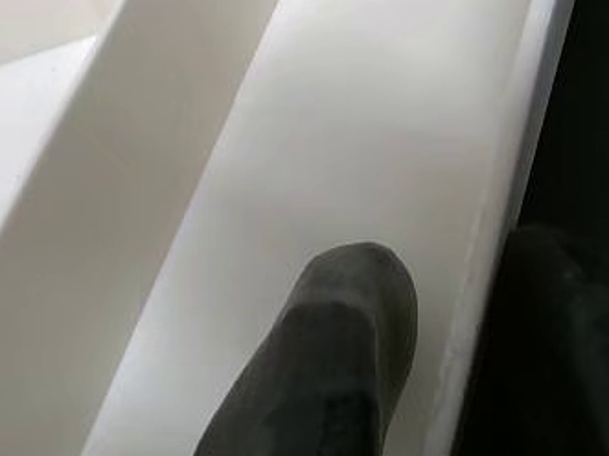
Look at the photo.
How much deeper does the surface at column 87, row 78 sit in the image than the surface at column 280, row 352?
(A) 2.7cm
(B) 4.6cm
(B)
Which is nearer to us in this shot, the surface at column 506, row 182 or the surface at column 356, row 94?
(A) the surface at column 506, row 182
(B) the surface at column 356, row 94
(A)
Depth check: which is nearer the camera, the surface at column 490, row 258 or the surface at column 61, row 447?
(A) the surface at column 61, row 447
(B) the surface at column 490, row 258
(B)
